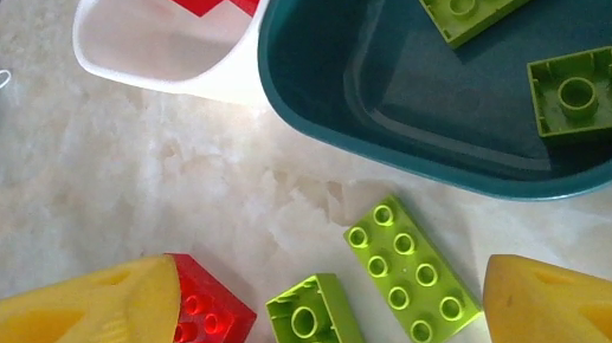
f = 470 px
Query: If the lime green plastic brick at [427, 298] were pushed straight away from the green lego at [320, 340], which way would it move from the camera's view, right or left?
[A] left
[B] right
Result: [B]
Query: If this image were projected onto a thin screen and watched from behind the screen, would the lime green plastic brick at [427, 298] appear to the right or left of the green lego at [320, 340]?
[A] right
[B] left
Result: [B]
